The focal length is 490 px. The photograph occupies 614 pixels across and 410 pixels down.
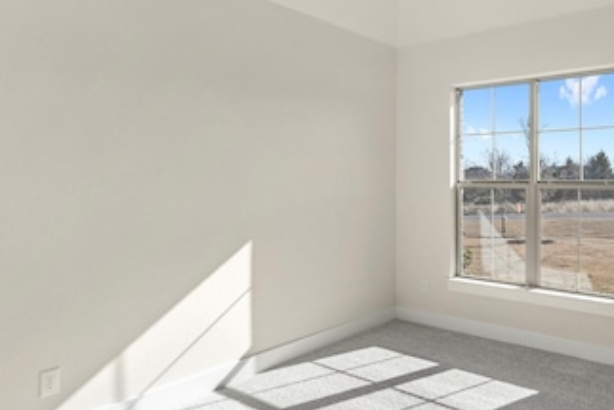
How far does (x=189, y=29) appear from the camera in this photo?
10.7 ft

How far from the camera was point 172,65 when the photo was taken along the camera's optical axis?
3200 mm

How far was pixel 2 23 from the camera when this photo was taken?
8.65ft

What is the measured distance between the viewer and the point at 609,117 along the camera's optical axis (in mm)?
3357

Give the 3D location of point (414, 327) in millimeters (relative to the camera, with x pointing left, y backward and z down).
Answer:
(-1033, -4483, 1142)

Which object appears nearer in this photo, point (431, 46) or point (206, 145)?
point (206, 145)

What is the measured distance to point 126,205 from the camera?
3039 mm

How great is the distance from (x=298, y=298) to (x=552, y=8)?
2997mm

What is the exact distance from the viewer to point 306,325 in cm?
401

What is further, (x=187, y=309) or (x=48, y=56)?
(x=187, y=309)

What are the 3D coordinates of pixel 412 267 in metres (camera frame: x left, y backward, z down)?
(-1.05, -4.63, 0.61)

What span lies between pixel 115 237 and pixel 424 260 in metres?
2.65

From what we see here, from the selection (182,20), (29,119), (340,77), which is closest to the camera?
(29,119)

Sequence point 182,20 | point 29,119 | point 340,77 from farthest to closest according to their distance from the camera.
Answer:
1. point 340,77
2. point 182,20
3. point 29,119

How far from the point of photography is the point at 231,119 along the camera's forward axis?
11.5 feet

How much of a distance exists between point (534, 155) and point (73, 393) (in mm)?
3516

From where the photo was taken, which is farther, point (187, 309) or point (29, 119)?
point (187, 309)

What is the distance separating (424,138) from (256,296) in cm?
211

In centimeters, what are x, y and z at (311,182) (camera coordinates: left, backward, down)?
(-8, -402, -18)

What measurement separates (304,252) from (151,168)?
1.35 meters

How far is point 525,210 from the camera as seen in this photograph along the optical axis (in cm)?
393

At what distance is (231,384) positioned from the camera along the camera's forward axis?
3.50 metres

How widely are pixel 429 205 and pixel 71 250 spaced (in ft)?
9.36
